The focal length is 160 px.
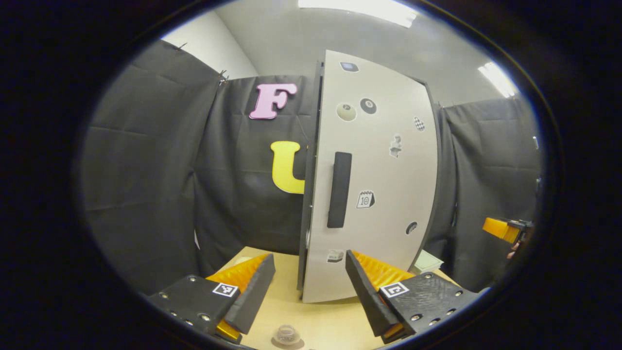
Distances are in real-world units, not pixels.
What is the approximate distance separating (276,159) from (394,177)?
0.661 meters

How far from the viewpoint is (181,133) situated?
25.92 inches

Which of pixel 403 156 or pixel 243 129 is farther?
pixel 243 129

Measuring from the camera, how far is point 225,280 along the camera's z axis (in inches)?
3.03

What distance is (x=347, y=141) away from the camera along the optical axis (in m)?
0.322

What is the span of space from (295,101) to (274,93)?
17.6 cm

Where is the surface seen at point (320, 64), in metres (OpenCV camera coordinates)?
(0.030, -0.387, 0.348)

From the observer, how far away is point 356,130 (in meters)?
0.322

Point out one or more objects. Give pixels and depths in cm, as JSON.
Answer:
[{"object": "lone sticker-covered cabinet", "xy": [374, 175], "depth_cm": 33.3}]

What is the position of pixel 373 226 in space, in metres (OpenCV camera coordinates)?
(0.156, 0.135, 0.344)

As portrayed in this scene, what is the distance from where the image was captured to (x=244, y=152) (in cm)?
86.6

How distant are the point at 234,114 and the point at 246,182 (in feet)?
1.760

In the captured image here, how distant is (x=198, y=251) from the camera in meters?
0.777

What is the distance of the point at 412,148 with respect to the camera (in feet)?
1.107

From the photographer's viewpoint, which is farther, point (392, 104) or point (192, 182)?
point (192, 182)

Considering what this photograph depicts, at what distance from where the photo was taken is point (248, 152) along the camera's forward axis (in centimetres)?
86.6

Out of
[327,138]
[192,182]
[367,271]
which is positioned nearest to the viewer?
[367,271]

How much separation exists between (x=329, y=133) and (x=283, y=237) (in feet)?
2.514
